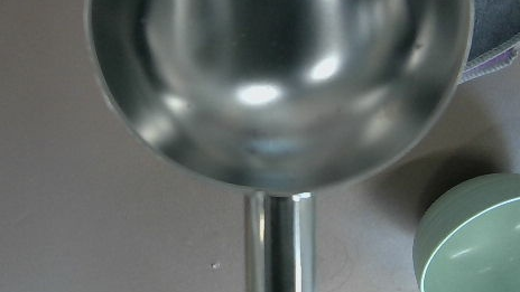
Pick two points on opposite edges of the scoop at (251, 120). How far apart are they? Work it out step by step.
Real span ≈ 7.9 cm
Opposite edges: (127, 120), (433, 120)
Span in pixels = 433 - 127 = 306 px
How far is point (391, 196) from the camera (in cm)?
40.7
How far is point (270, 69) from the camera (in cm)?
12.1
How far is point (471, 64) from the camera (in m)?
0.331
